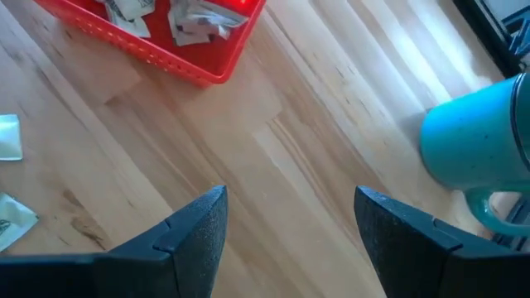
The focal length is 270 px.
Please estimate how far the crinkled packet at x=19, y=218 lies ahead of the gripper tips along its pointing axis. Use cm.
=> approx. 5.1 cm
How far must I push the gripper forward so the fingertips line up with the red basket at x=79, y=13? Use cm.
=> approx. 7.6 cm
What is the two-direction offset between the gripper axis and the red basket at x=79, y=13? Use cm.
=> 12.1 cm to the left, 7.6 cm up
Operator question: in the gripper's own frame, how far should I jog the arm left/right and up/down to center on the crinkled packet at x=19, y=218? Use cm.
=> 17.5 cm to the left, 4.8 cm down
